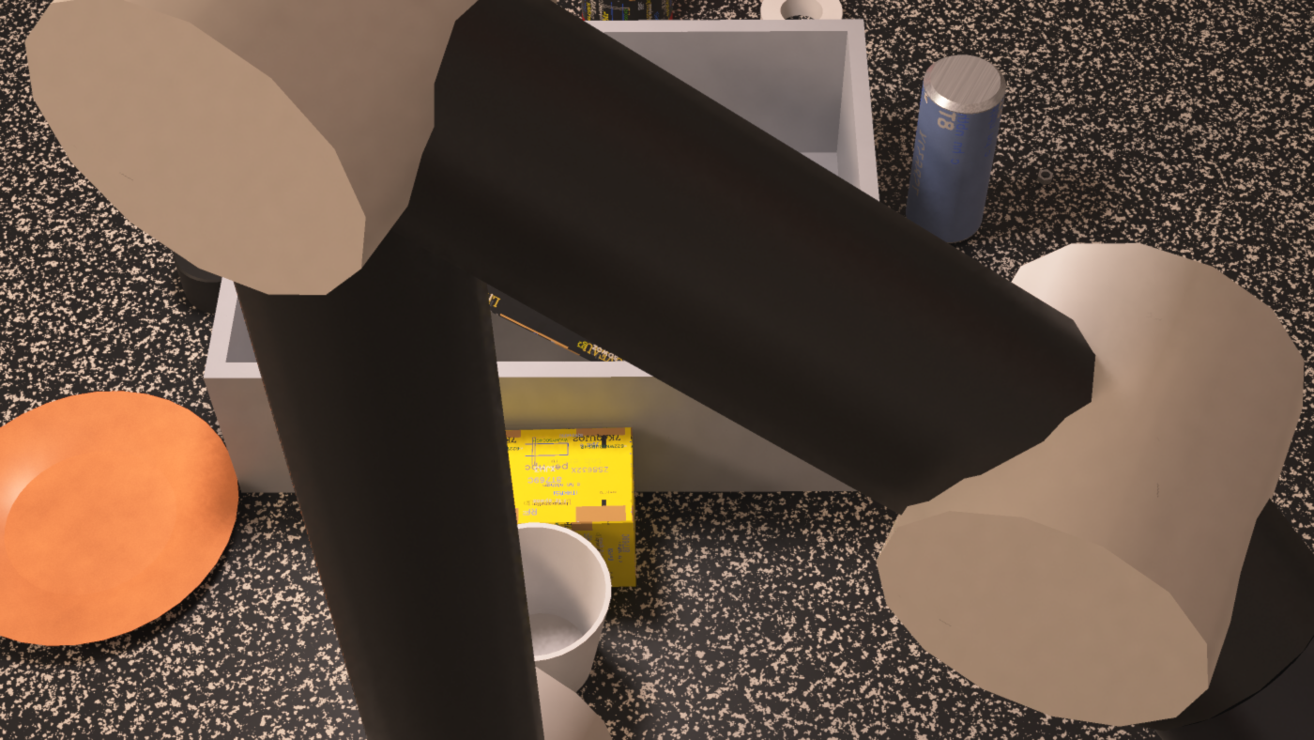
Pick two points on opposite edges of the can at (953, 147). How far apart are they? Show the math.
Real size ≈ 5.2 cm
Edges: (915, 141), (993, 155)
Apparent size = sqrt((993 - 915)^2 + (155 - 141)^2) = 79 px
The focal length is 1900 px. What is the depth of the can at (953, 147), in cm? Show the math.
Depth = focal length * real size / apparent size = 1900 * 5.2 / 79 = 125.1 cm
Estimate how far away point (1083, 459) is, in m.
0.55
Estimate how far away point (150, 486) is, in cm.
119.8
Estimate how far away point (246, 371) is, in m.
1.11
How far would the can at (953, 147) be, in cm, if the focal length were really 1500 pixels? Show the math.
Depth = focal length * real size / apparent size = 1500 * 5.2 / 79 = 98.7 cm
